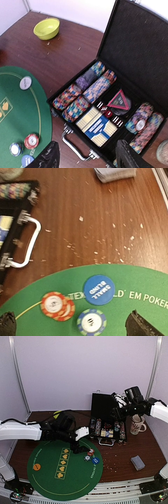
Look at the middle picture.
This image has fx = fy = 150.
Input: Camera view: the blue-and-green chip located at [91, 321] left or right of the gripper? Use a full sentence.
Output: The blue-and-green chip located at [91, 321] lies to the gripper's right.
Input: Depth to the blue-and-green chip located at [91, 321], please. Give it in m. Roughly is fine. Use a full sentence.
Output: The picture puts the blue-and-green chip located at [91, 321] at a depth of 0.19 m.
